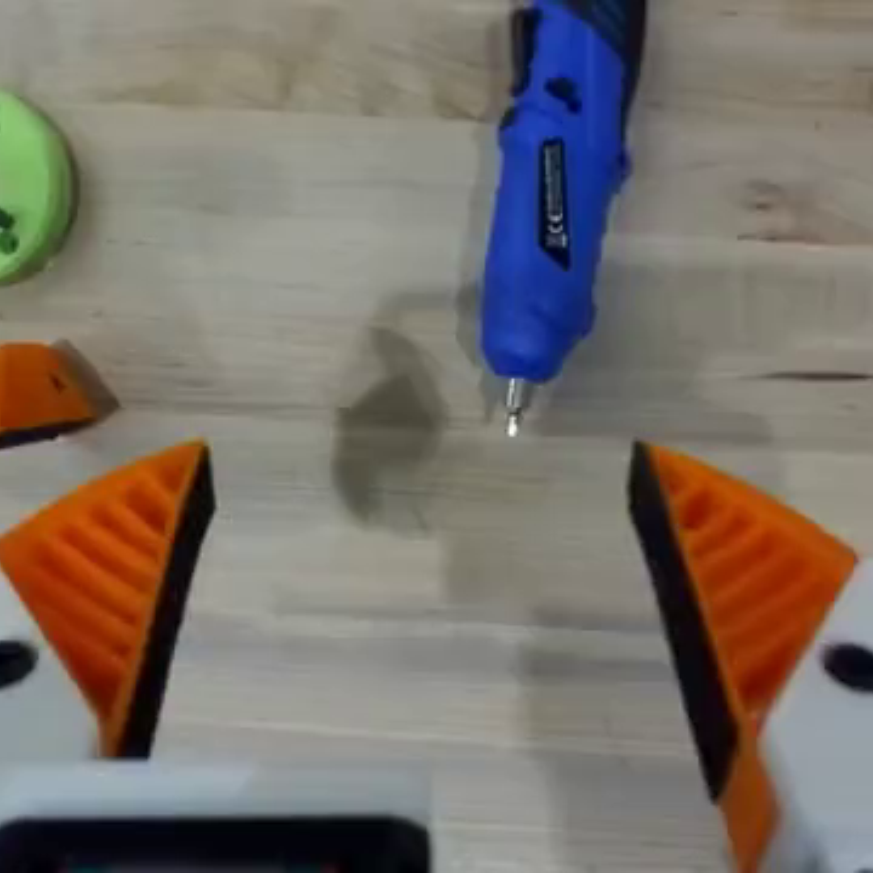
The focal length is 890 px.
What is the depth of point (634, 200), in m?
0.397
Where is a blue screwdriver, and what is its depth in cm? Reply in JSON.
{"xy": [578, 37], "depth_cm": 35.5}
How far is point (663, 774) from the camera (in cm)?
42.0
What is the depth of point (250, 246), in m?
0.402
